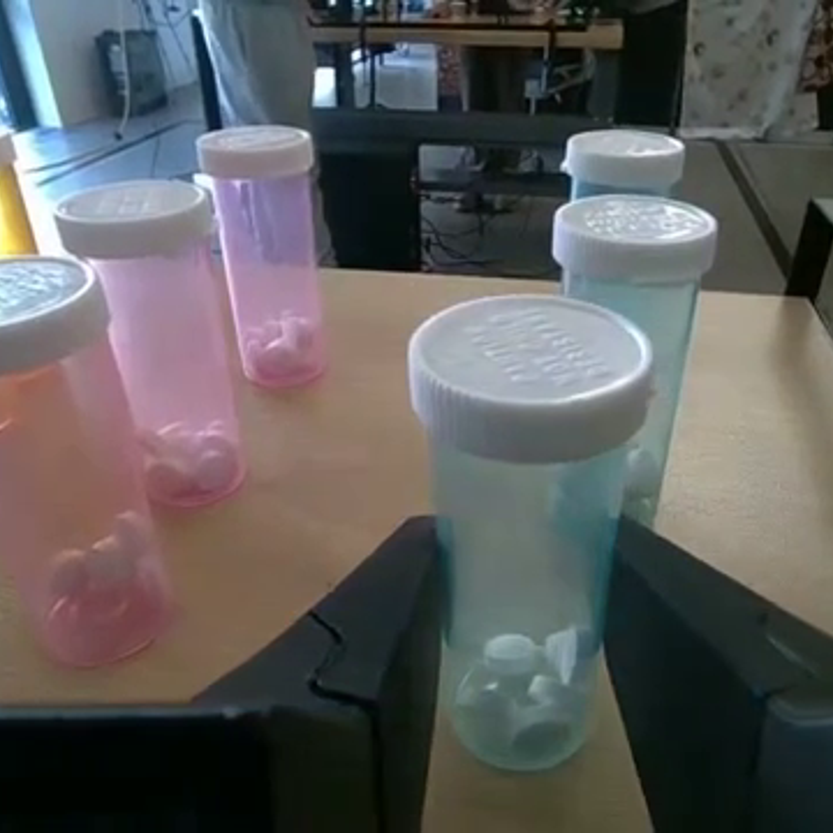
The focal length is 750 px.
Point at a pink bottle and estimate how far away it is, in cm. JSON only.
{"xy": [130, 223], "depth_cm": 12.5}
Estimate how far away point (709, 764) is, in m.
0.070
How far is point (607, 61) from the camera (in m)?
2.607
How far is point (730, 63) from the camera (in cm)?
416.1
